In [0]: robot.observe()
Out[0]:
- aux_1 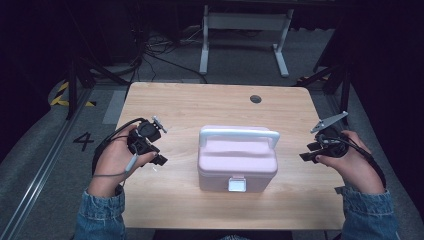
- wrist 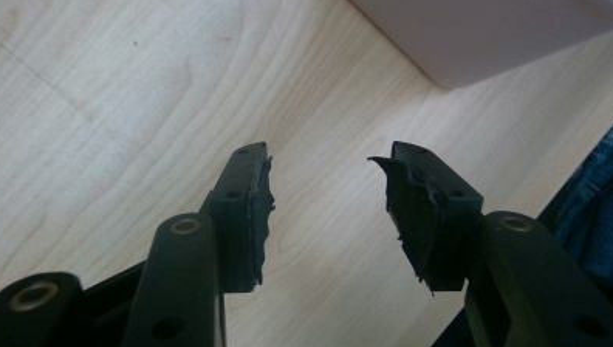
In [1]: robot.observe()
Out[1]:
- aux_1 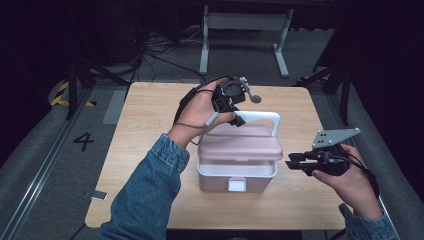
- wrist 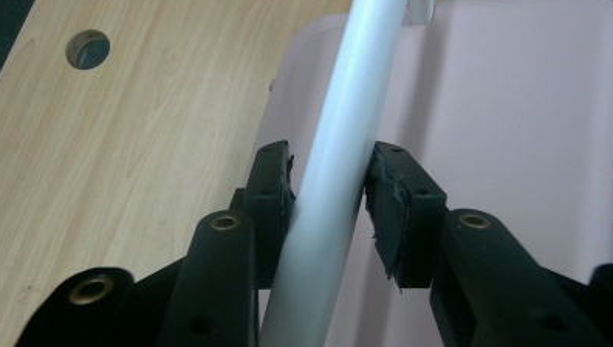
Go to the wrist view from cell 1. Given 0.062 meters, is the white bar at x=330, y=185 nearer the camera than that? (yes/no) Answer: No
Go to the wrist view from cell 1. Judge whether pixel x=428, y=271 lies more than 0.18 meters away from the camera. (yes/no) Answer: No
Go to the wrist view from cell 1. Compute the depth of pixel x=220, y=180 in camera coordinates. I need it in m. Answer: 0.334 meters
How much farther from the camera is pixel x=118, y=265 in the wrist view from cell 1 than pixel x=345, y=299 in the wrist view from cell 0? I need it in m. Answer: 0.085 meters
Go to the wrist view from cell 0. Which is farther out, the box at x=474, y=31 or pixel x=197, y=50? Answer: Pixel x=197, y=50
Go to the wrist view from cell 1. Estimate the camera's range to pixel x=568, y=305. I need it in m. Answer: 0.054 meters
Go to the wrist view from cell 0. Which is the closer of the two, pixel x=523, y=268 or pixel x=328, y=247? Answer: Pixel x=523, y=268
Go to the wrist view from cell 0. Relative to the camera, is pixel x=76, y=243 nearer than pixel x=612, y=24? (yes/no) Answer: No
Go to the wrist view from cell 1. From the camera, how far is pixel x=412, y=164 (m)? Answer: 0.095 meters
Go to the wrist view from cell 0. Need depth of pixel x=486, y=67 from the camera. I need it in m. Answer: 0.180 meters
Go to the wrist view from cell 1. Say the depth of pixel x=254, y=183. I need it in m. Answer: 0.090 meters
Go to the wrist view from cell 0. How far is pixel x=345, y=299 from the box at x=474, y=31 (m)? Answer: 0.180 meters
